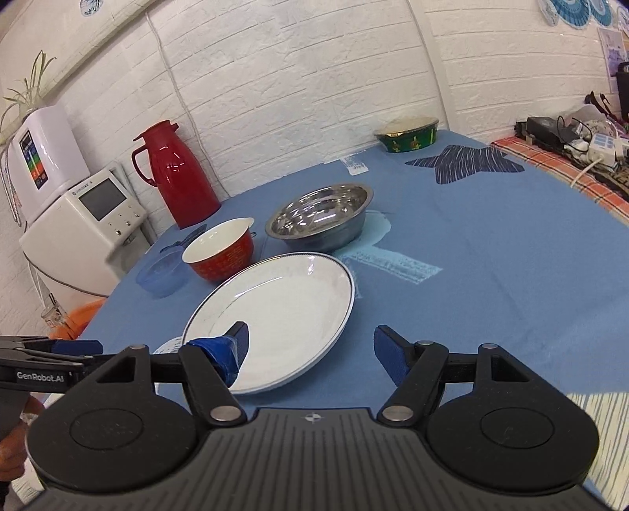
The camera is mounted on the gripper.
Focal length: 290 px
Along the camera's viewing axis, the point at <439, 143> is 587mm out.
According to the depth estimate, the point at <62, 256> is 653mm from the camera.
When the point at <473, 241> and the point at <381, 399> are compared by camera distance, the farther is the point at <473, 241>.
